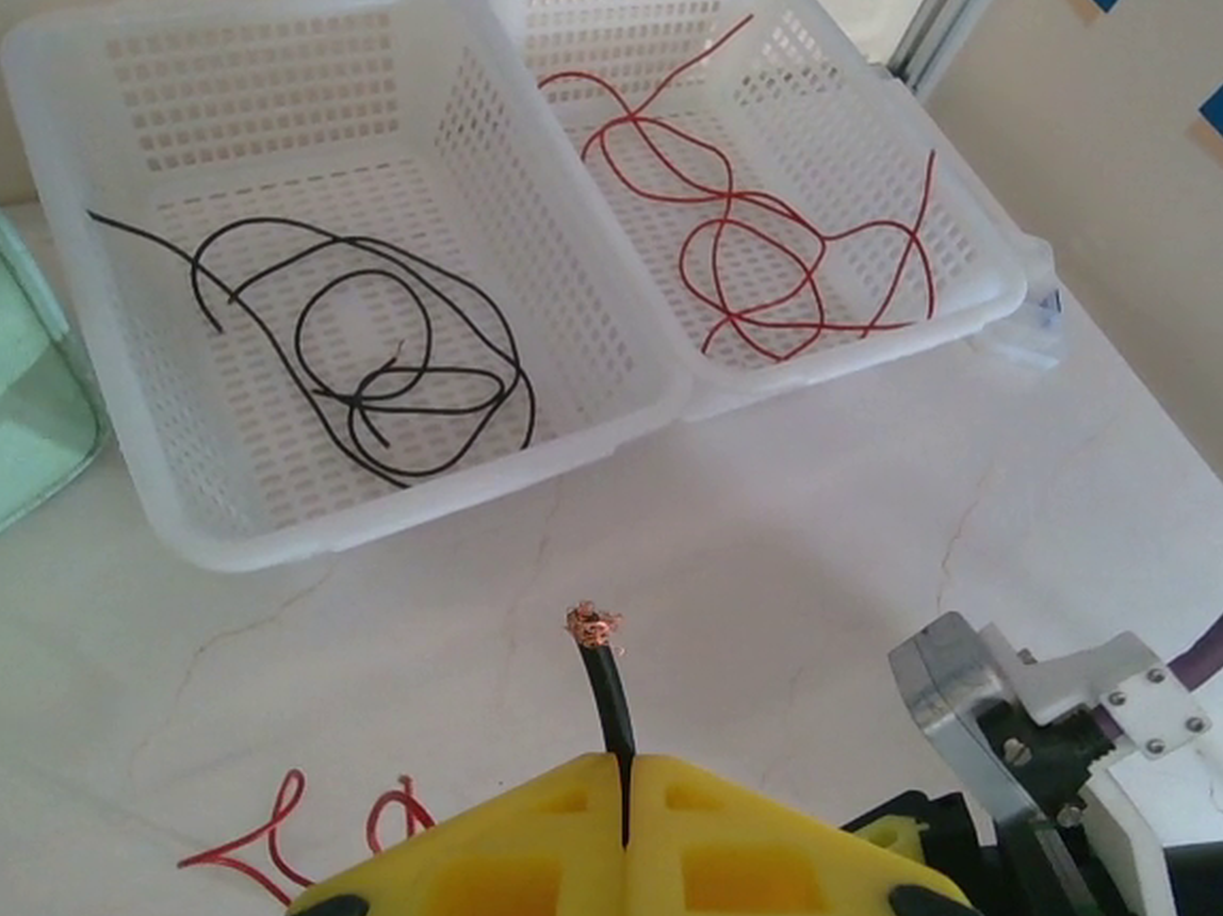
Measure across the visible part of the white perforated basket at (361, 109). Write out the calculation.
True span ~ 26.5 cm
Opposite edges: (81, 319), (572, 155)
Span in pixels = sqrt((572 - 81)**2 + (319 - 155)**2) = 518 px
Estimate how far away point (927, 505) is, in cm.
56.2
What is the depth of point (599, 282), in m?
0.471
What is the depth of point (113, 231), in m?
0.440
